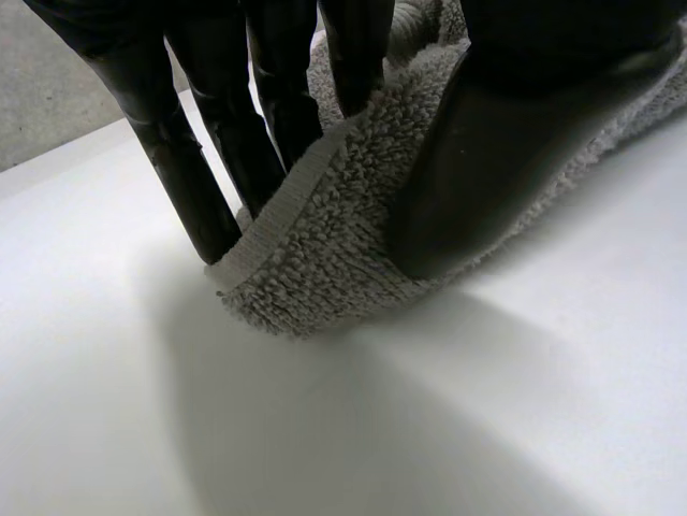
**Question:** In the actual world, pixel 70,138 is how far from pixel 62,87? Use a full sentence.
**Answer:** Measured point to point, pixel 70,138 and pixel 62,87 are 5.7 centimetres apart.

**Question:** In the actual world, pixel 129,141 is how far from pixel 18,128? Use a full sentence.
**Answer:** Measured point to point, pixel 129,141 and pixel 18,128 are 14.2 centimetres apart.

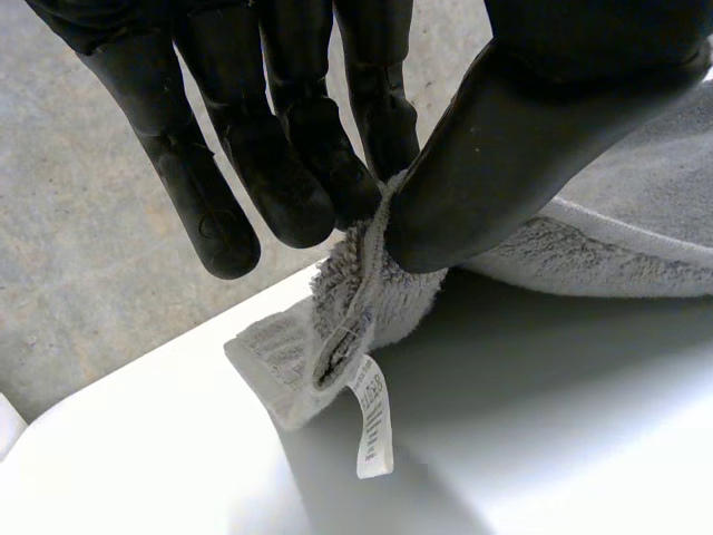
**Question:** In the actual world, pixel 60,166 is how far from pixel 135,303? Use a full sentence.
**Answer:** Measured point to point, pixel 60,166 and pixel 135,303 are 18.7 centimetres apart.

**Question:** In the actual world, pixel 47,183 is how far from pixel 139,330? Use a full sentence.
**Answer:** Measured point to point, pixel 47,183 and pixel 139,330 are 21.0 centimetres apart.

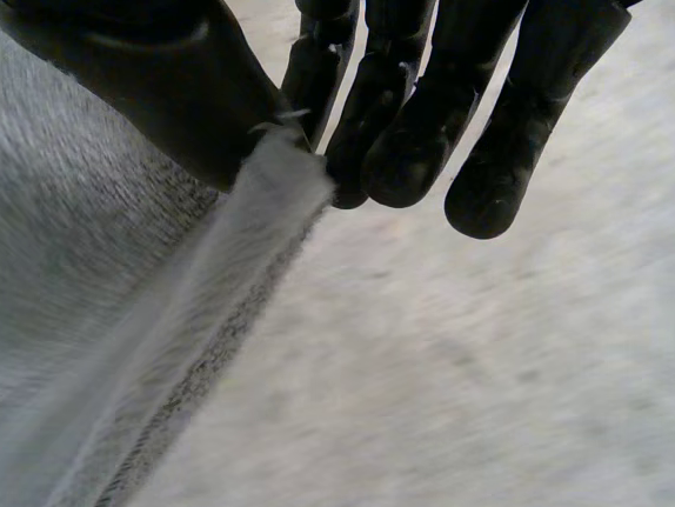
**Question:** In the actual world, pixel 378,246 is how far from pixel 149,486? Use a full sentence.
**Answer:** Measured point to point, pixel 378,246 and pixel 149,486 are 33.6 centimetres apart.

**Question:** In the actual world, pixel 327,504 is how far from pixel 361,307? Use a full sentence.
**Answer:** Measured point to point, pixel 327,504 and pixel 361,307 are 19.1 centimetres apart.

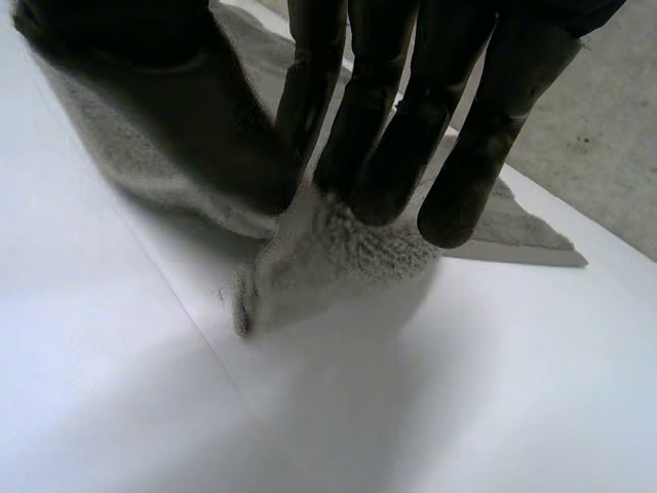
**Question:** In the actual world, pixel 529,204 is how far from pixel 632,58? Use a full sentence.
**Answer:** Measured point to point, pixel 529,204 and pixel 632,58 are 20.4 centimetres apart.

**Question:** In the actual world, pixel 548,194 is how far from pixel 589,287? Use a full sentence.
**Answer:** Measured point to point, pixel 548,194 and pixel 589,287 are 18.1 centimetres apart.

